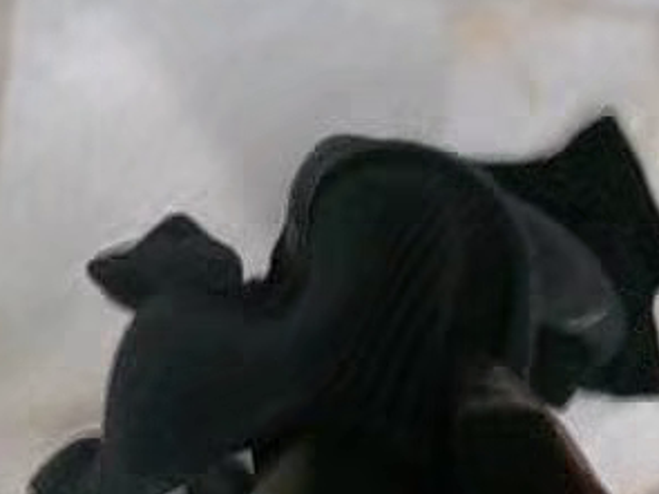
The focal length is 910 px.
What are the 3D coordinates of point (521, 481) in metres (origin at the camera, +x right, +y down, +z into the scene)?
(0.014, 0.017, 0.065)

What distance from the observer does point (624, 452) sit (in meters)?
0.646

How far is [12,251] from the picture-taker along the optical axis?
2.079 feet

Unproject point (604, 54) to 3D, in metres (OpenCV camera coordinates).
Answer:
(0.198, -0.138, 0.694)

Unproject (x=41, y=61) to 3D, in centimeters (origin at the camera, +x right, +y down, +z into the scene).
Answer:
(-21.1, -13.5, 66.0)

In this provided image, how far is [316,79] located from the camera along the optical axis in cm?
67.5

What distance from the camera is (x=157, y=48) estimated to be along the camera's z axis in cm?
66.9

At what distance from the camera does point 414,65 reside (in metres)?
0.683

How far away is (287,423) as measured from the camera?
0.293ft

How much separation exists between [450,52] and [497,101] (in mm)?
50

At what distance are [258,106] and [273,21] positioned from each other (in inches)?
2.56

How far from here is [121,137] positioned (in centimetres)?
65.5

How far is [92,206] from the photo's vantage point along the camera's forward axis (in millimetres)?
644

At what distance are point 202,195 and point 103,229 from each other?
0.074 metres

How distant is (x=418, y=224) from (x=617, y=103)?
61.4 cm

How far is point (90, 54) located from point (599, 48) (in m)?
0.371

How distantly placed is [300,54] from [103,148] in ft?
0.521

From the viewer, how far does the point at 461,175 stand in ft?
0.422
